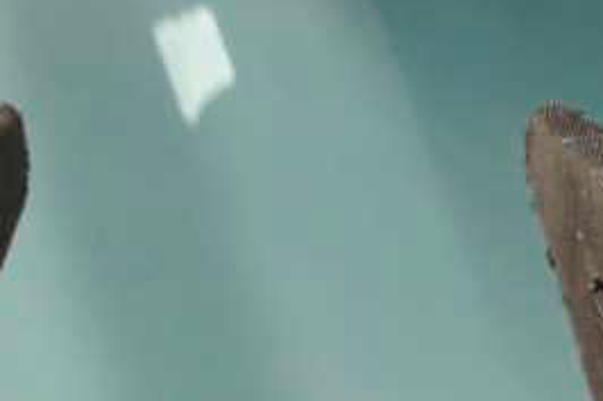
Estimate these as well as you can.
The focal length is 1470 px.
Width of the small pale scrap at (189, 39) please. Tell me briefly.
The span of the small pale scrap at (189, 39) from edge to edge is 0.5in.
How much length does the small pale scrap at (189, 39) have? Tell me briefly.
The longest visible dimension of the small pale scrap at (189, 39) is 0.7in.
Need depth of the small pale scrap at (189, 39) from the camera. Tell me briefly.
The small pale scrap at (189, 39) is at a depth of 11.1in.
